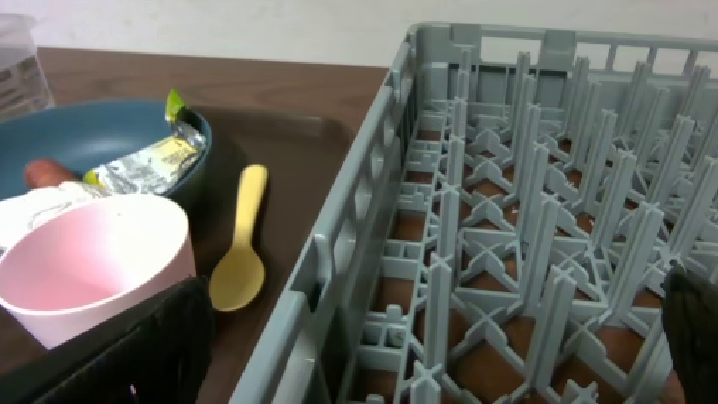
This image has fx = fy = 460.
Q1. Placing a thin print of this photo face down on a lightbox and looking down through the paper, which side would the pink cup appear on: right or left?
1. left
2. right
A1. 2. right

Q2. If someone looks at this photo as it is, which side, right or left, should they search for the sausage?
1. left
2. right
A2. 1. left

